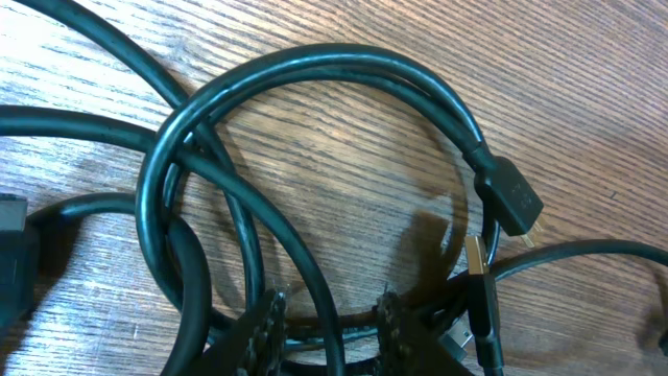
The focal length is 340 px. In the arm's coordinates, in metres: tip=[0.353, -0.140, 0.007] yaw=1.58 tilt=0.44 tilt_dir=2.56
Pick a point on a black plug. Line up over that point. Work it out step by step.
Black plug: at (19, 238)
Spot straight below the gripper: (326, 300)
Offset right in the picture: about -0.076 m
Offset up in the picture: about 0.022 m
Picture right, in the arm's axes = (cos(yaw), sin(yaw)) = (cos(1.58), sin(1.58)) = (-0.009, 1.000)
Picture up, in the arm's axes = (-sin(yaw), cos(yaw)) = (-1.000, -0.009)
Move = offset right * picture right + offset up * picture up = -0.076 * (-0.009, 1.000) + 0.022 * (-1.000, -0.009) = (-0.021, -0.076) m
Goal = tip + move = (0.353, -0.140) + (-0.021, -0.076) = (0.332, -0.216) m
Distance to move = sqrt((-0.021)^2 + (-0.076)^2) = 0.079 m
Lined up already (within 0.02 m)? 0.079 >= 0.02, so no
